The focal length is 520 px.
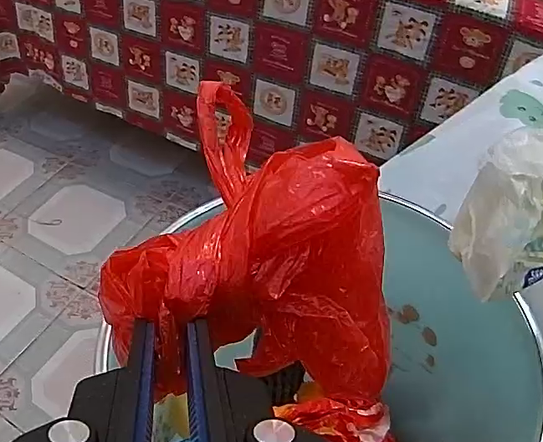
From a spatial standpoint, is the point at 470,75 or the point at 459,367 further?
the point at 470,75

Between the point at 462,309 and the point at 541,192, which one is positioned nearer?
the point at 541,192

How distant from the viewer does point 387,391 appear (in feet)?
1.236

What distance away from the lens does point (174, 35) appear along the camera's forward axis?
0.900m

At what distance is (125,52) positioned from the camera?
3.215 feet

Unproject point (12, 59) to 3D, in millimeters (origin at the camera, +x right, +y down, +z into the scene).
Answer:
(-648, -417, 1154)

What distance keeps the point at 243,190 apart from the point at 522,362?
0.201m

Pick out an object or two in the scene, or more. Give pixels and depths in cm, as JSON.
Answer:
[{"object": "round teal basin", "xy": [485, 352], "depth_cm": 27.8}, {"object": "crumpled red plastic bag", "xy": [268, 260], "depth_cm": 11.5}]

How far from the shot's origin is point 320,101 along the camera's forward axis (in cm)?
85.4

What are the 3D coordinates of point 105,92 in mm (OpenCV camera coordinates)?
(-360, -286, 1074)

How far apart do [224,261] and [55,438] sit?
57 mm

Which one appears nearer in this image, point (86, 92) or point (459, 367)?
point (459, 367)

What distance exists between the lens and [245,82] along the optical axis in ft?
2.947

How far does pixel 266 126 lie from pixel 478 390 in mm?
727

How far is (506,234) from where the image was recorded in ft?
0.541

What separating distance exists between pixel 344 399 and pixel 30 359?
850 mm

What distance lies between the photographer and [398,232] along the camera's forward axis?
0.311 meters

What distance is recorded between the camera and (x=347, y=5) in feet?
2.372
